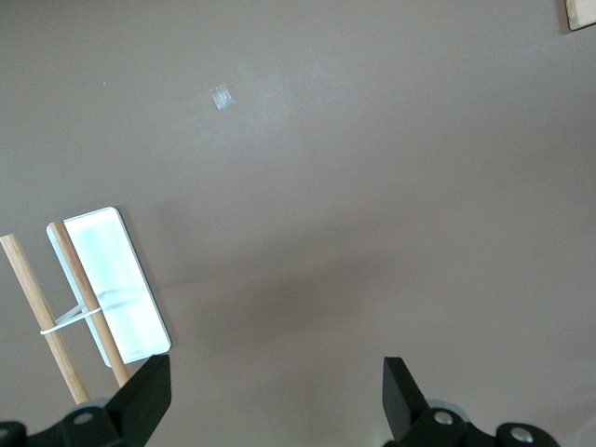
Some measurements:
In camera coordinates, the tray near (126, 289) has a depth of 54.1cm.
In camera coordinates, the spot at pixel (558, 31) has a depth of 51.4cm.
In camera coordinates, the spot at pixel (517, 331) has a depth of 59.8cm.
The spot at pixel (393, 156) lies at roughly 53.3cm from the camera.
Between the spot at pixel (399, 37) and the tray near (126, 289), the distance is 54.1cm.
